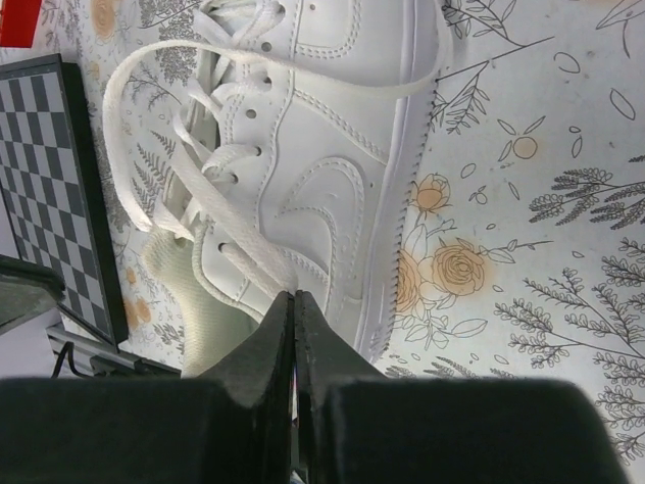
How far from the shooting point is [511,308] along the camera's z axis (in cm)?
20.9

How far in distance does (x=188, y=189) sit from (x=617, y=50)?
15.9cm

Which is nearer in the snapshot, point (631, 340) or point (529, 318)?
point (631, 340)

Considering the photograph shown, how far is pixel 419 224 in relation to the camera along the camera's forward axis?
227 millimetres

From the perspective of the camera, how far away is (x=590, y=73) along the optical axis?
0.167 meters

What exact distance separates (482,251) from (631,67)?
89 mm

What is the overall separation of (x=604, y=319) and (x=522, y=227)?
0.160ft

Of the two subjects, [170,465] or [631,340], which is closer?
[170,465]

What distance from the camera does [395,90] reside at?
0.180 metres

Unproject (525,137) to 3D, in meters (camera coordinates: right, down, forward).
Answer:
(0.083, -0.043, 0.186)

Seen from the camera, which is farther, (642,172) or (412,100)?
(412,100)

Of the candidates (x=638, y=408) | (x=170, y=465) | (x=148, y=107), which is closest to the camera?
(x=170, y=465)

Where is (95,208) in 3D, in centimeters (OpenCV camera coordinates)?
(-23.6, -3.4, 44.3)

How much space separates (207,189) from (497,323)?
149 mm

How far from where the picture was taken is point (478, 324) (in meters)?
0.222

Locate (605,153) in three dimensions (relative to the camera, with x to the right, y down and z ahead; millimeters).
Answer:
(106, -33, 170)

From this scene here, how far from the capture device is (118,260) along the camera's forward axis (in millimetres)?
470

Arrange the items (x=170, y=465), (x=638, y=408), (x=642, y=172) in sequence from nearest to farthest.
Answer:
(x=170, y=465) < (x=642, y=172) < (x=638, y=408)

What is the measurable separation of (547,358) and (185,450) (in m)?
0.210

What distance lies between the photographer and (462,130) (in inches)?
7.92

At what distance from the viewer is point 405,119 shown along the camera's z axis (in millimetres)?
188

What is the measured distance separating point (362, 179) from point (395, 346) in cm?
11.7

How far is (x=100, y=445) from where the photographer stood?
0.030 metres
